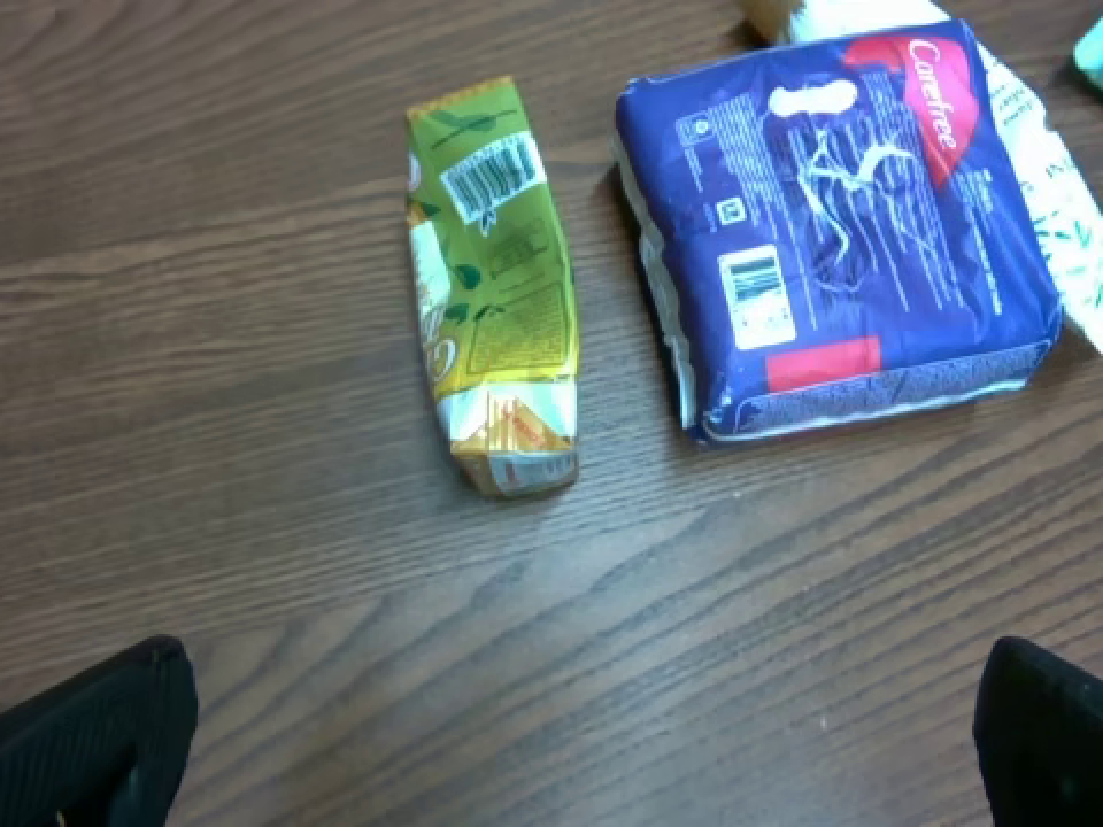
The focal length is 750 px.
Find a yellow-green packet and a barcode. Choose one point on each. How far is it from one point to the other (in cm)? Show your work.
Yellow-green packet: pixel (490, 253), depth ≈ 25.0 cm
Barcode: pixel (502, 171), depth ≈ 24.3 cm
Offset across the image ≈ 2.6 cm
Depth offset = 25.0 − 24.3 = 0.7 cm
Total distance = √(offset across the image² + depth offset²) = √(2.6² + 0.7²) = 2.7 cm
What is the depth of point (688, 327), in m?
0.25
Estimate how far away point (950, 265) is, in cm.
23.8
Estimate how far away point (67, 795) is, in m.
0.07
